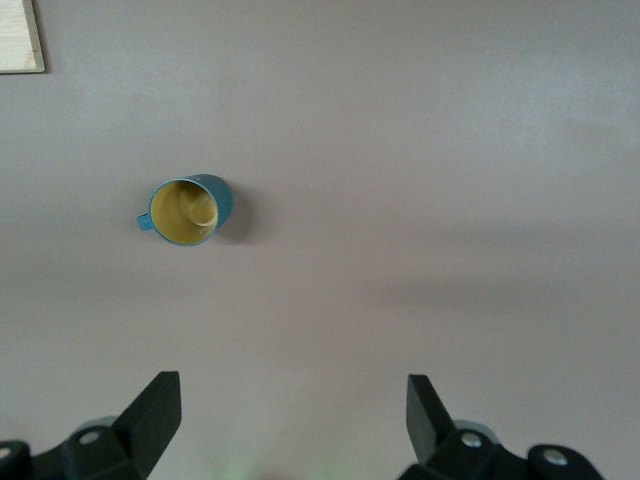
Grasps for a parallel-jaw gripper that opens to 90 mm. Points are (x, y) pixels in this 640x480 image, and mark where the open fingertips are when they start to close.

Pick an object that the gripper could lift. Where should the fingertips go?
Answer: [[205, 207], [235, 198]]

